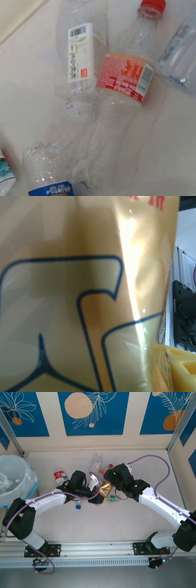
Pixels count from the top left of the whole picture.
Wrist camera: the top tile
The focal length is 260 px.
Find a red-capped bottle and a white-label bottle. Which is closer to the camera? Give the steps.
Red-capped bottle: pixel (126, 80), depth ≈ 28.6 cm
White-label bottle: pixel (83, 50), depth ≈ 34.2 cm
Comparison: 28.6 < 34.2
Answer: red-capped bottle
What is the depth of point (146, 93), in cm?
32.8
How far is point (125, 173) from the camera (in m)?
0.33
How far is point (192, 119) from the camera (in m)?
0.29
